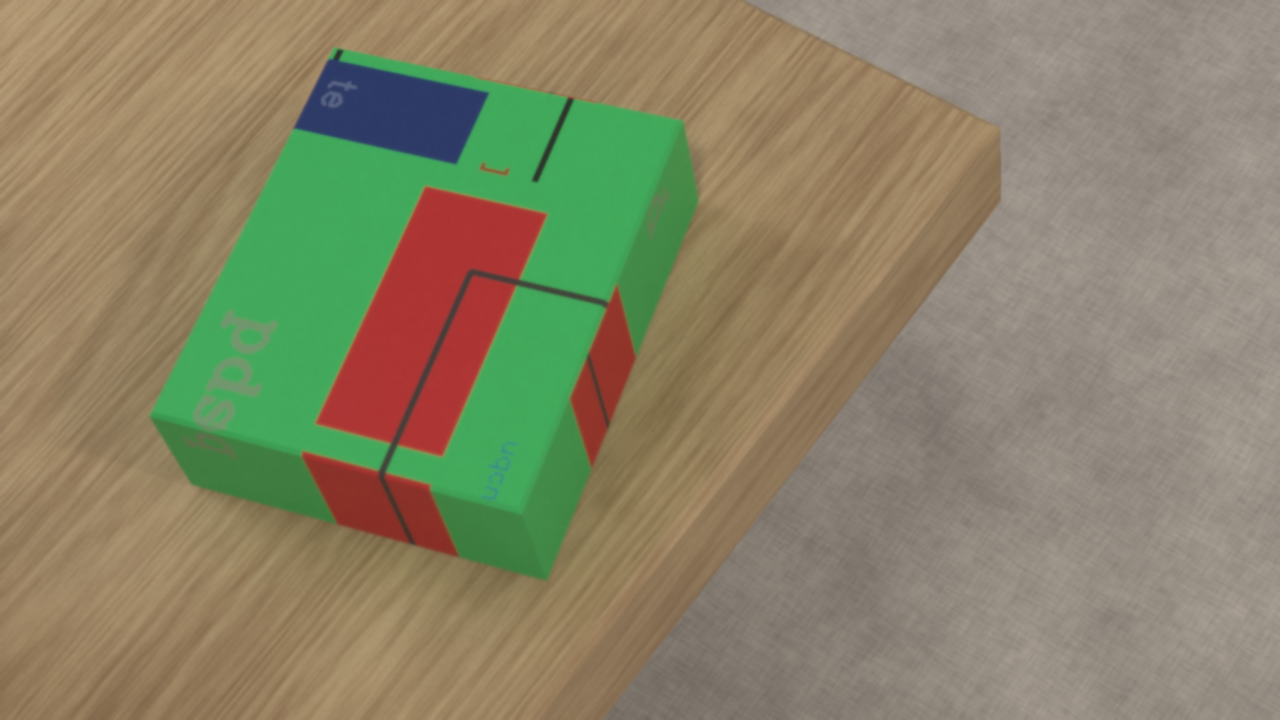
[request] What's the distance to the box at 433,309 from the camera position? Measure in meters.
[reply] around 0.436 m
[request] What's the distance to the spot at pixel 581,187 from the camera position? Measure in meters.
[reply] around 0.445 m
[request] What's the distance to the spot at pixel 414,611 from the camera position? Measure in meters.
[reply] around 0.437 m
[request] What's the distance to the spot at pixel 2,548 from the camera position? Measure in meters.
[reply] around 0.455 m
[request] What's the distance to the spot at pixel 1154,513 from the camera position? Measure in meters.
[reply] around 1.438 m
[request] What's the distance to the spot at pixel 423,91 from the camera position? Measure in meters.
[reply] around 0.461 m
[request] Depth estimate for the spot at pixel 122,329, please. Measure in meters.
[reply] around 0.477 m
